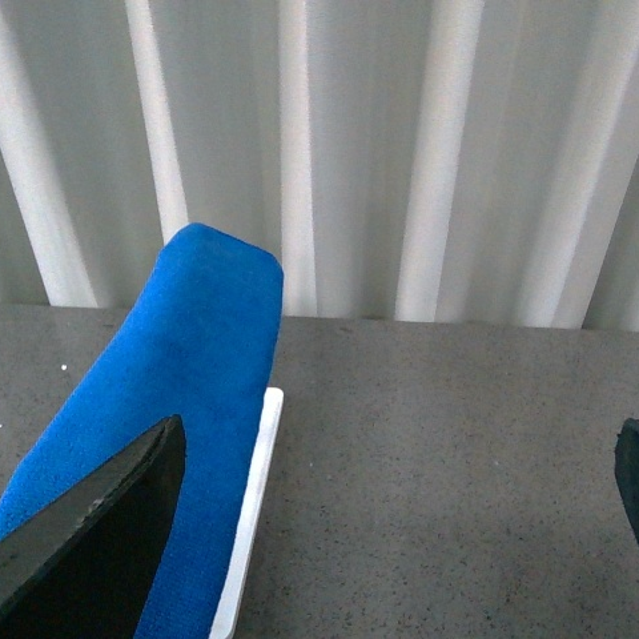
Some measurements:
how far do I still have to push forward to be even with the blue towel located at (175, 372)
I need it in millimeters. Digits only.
188
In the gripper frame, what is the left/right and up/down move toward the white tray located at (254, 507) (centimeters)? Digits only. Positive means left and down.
(8, 26)
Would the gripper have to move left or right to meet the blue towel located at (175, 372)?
left
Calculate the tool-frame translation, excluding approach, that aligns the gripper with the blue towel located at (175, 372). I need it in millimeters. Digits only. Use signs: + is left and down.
(113, 114)
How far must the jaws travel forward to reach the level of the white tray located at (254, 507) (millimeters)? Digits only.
214
